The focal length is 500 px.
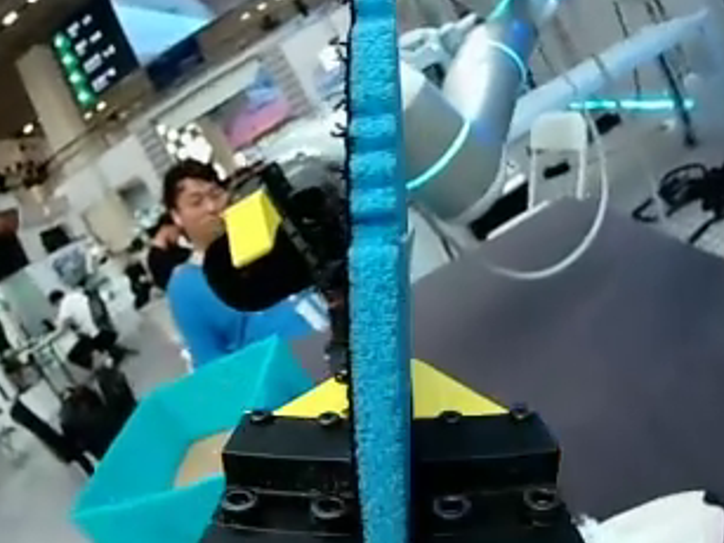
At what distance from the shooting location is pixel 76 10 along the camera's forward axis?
5.706 m

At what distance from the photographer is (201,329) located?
152.3 centimetres

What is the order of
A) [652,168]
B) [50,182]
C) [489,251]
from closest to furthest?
[489,251] → [652,168] → [50,182]

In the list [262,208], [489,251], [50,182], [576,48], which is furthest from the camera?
[50,182]

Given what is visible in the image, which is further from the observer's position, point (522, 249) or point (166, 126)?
point (166, 126)

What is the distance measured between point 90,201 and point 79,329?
2.562 m

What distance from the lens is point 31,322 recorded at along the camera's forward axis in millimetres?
5153

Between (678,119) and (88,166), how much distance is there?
726.2 centimetres

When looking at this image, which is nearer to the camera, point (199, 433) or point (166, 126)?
point (199, 433)

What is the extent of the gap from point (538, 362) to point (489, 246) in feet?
1.557

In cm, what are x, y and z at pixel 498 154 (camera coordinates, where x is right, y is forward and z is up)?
(14.1, 49.0, 11.8)

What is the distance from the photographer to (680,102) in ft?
8.683

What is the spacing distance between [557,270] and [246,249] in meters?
0.707

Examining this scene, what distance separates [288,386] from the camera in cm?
78.5

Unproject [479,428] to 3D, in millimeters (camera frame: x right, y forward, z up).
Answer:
(20, 83, -28)

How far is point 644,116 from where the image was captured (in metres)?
3.433

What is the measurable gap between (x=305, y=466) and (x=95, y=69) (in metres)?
7.629

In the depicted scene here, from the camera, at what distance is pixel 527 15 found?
520 millimetres

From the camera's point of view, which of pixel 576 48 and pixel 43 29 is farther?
pixel 43 29

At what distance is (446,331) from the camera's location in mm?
860

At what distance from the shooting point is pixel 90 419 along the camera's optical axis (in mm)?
1446

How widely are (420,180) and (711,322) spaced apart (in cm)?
39.2

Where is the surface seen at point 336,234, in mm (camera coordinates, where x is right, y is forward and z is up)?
(-18, 346, 25)
